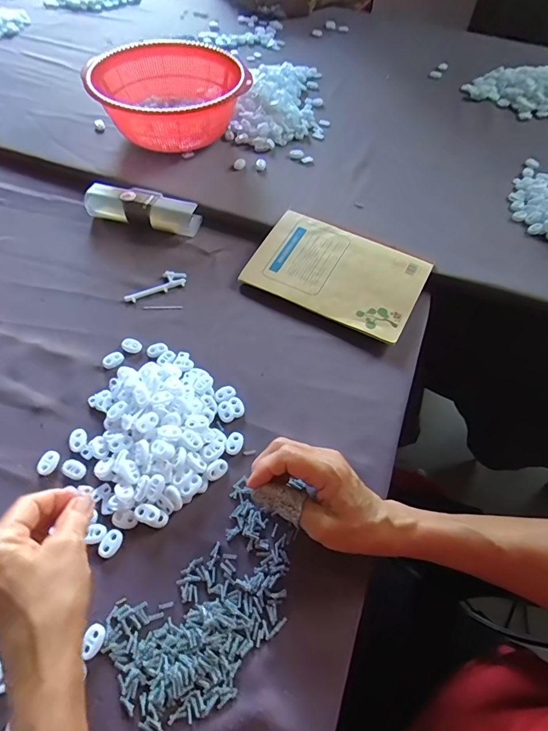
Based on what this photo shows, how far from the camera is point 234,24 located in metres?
1.044

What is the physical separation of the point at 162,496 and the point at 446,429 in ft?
2.485

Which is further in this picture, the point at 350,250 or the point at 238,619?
the point at 350,250

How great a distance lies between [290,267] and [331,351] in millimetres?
135

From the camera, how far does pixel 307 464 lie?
1.041 ft

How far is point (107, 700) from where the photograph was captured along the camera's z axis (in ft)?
0.974

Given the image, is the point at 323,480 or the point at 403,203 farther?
the point at 403,203

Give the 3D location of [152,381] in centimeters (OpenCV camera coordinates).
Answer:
(-12.4, 1.7, 42.4)

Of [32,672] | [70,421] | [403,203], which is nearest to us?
[32,672]

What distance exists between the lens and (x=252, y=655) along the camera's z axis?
313 mm

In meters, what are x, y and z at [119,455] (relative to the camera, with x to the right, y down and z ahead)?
(-0.143, 0.084, 0.387)

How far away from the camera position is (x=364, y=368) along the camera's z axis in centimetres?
46.4

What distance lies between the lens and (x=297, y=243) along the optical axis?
561 millimetres

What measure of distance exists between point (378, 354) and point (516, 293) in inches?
7.96

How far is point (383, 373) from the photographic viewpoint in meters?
0.458

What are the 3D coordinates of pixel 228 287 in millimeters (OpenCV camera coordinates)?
(-59, -100, 536)

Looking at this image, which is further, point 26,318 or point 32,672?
point 26,318

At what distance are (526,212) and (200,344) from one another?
20.58 inches

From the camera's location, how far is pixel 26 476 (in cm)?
38.4

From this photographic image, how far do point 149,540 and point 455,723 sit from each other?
0.285m

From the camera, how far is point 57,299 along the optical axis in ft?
1.677

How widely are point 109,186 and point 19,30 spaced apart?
2.436 ft

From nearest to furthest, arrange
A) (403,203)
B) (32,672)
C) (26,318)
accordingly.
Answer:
(32,672) < (26,318) < (403,203)
